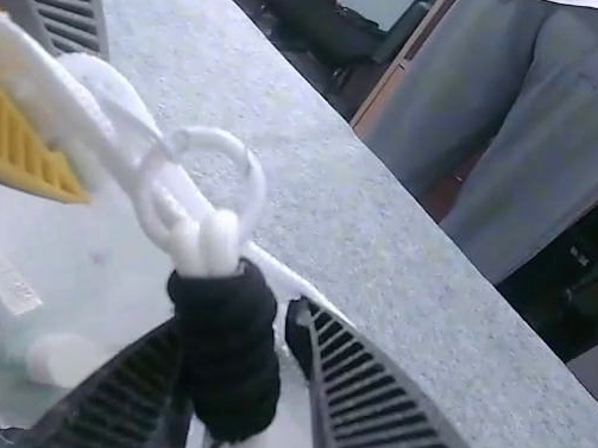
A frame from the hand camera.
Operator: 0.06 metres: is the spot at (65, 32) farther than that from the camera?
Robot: yes
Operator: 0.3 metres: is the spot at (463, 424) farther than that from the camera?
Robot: yes
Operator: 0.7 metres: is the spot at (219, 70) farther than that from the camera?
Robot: no
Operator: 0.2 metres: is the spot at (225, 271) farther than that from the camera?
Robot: no
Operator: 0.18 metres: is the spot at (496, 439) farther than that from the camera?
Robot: yes
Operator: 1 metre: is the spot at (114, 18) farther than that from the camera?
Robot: no
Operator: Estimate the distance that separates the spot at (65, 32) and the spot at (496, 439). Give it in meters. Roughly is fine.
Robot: 0.38 metres
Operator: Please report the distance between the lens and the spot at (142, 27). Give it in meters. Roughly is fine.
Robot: 0.51 metres
